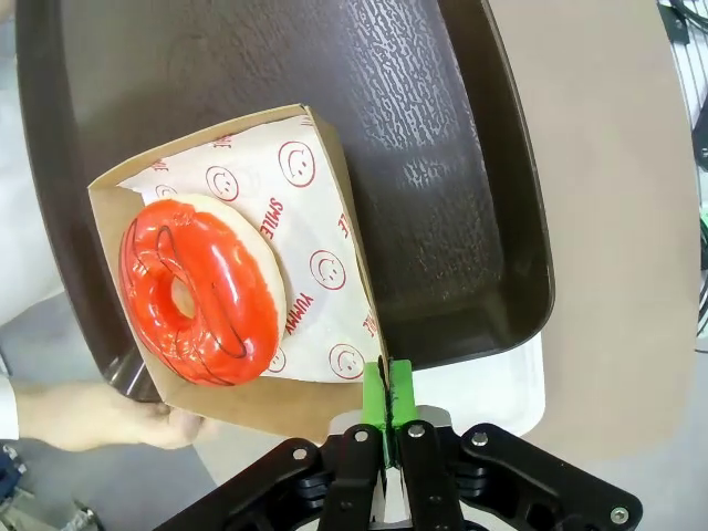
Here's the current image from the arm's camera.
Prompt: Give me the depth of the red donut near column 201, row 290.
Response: Estimated at 14.9 cm.

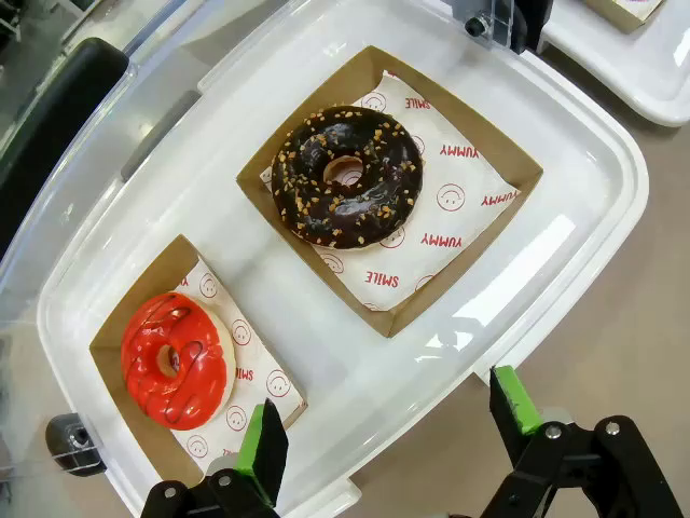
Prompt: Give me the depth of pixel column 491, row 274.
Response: Estimated at 22.5 cm.

